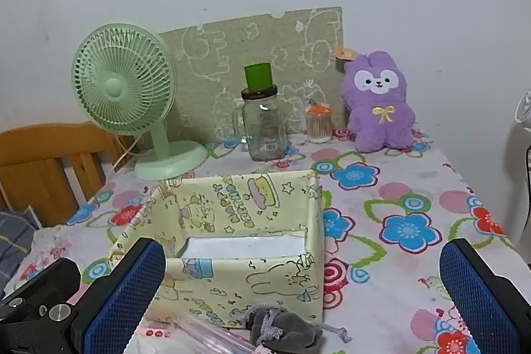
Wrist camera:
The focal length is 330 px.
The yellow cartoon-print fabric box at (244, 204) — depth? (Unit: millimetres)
397 mm.
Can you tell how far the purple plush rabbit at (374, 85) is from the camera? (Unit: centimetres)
64 cm.
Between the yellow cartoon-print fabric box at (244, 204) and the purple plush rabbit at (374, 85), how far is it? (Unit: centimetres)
37 cm.
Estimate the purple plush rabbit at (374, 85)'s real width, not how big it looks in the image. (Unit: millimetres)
118 mm.
